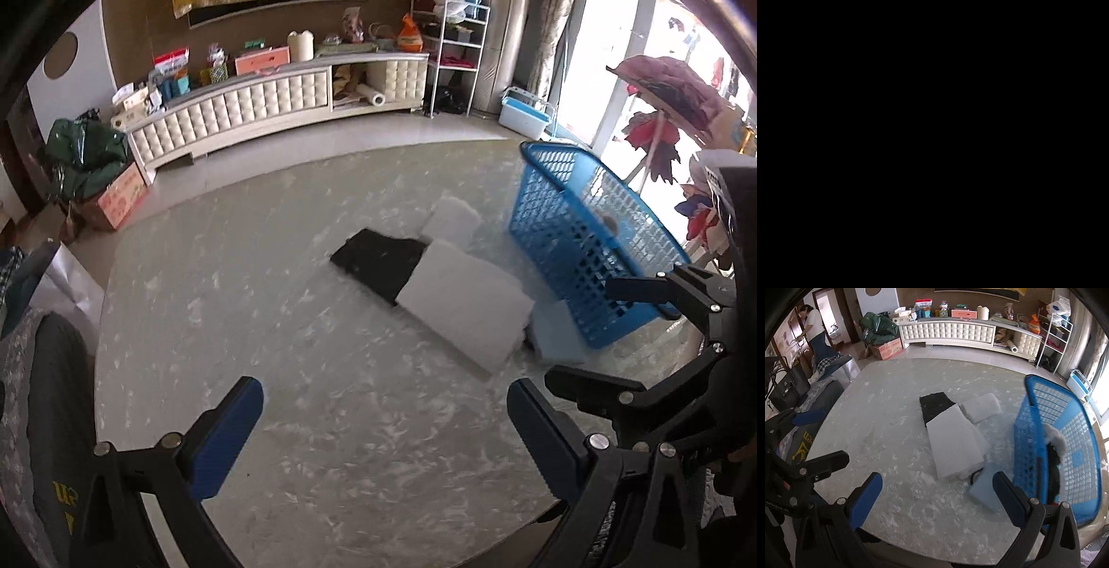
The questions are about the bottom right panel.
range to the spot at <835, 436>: 12.1 inches
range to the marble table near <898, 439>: 11.1 inches
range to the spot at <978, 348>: 49.1 inches
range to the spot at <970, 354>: 46.4 inches
